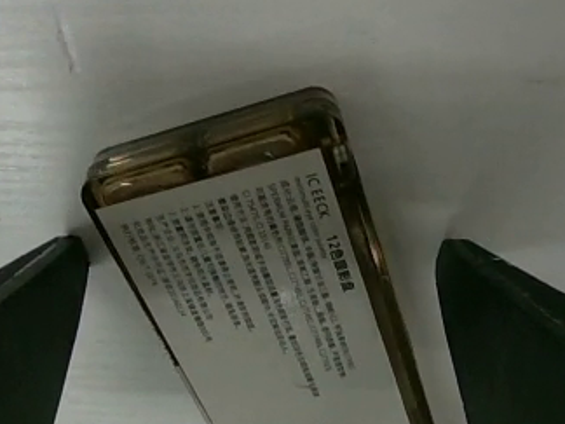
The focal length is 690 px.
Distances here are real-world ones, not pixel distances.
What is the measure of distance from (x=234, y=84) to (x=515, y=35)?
0.174ft

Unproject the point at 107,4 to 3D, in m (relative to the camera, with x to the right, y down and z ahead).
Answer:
(-0.031, -0.037, 0.120)

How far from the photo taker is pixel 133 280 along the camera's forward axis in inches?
5.60

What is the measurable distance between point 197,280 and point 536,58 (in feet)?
0.26

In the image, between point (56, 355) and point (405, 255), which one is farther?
point (405, 255)

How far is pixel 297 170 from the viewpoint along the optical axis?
12.9cm

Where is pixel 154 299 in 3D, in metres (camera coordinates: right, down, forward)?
(-0.027, 0.018, 0.146)

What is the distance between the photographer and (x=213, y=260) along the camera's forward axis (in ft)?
0.46

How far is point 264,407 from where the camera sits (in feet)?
0.55

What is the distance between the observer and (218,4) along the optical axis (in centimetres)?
12.1

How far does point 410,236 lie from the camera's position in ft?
0.50

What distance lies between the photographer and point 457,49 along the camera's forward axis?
128mm

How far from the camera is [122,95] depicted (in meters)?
0.13

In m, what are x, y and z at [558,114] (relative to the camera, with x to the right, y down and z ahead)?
(0.055, -0.019, 0.137)

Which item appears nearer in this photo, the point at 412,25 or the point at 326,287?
the point at 412,25

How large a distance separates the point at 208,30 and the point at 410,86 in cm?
4.0

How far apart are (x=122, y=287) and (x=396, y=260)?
62 mm

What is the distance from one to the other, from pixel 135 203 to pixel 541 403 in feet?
0.26

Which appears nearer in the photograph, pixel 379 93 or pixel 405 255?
pixel 379 93

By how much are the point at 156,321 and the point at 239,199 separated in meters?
0.04

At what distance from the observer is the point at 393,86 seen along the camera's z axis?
131mm
